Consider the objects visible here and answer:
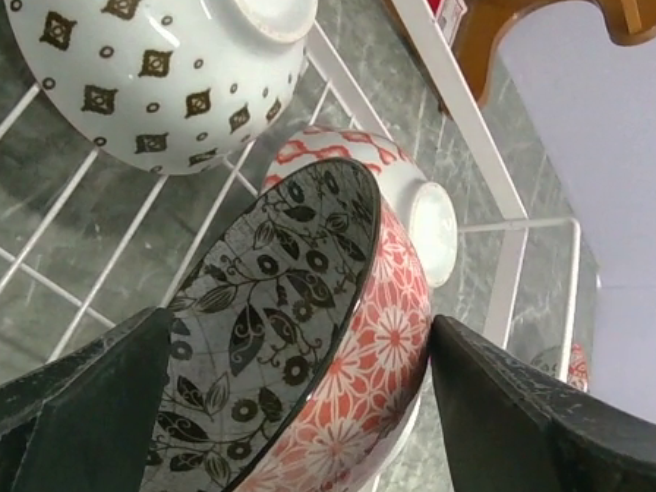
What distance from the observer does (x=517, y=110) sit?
27.39 inches

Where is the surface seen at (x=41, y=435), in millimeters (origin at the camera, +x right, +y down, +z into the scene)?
(-39, 26, 76)

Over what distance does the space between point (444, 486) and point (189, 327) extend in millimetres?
126

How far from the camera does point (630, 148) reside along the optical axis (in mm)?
746

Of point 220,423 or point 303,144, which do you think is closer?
point 220,423

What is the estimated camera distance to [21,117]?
0.215 metres

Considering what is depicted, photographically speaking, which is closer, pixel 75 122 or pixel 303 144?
pixel 75 122

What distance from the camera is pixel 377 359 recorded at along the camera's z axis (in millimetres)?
121

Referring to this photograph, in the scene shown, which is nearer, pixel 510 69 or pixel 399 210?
pixel 399 210

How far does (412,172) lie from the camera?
26.7 centimetres

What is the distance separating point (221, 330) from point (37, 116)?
11.2 centimetres

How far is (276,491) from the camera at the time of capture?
11.5 cm

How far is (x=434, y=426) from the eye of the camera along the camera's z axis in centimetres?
12.1

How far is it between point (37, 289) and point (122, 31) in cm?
11.2

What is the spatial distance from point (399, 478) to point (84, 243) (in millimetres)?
301

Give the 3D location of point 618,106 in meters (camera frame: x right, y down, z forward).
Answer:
(0.343, -0.166, 0.692)

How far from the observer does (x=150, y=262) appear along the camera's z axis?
0.850 ft
